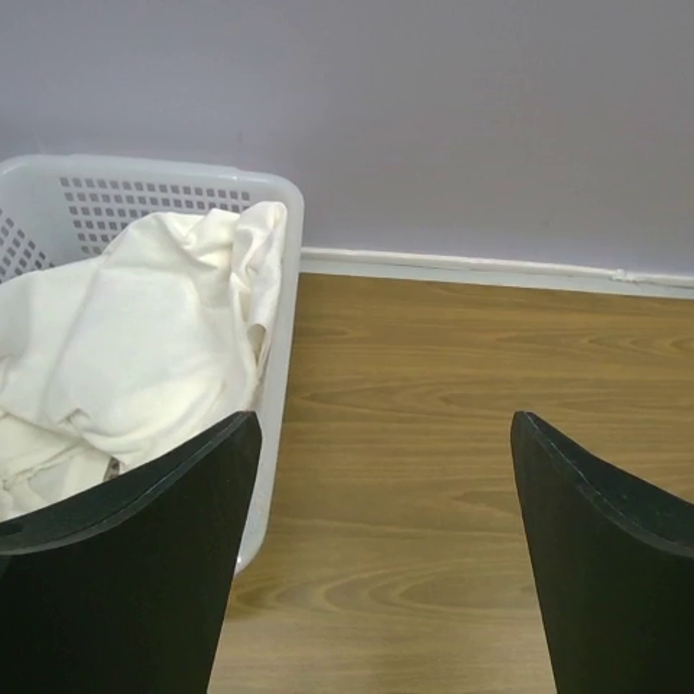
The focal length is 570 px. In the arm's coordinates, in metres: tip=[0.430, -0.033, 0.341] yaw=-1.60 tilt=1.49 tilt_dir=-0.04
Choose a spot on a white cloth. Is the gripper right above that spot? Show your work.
White cloth: at (112, 354)
Where the gripper would land: (339, 631)
Error right in the picture ≈ -0.202 m
Error up in the picture ≈ 0.196 m
Picture right, in the arm's axes = (cos(yaw), sin(yaw)) = (cos(-1.60), sin(-1.60)) = (-0.029, -1.000)
Picture up, in the arm's axes = (-sin(yaw), cos(yaw)) = (1.000, -0.029)
Move = error right × picture right + error up × picture up = -0.202 × (-0.029, -1.000) + 0.196 × (1.000, -0.029) = (0.202, 0.196) m
Goal = tip + move = (0.430, -0.033) + (0.202, 0.196) = (0.632, 0.163) m
Length of the move = √(0.202² + 0.196²) = 0.281 m
Lined up (within 0.02 m)? 0.281 ≥ 0.02, so no
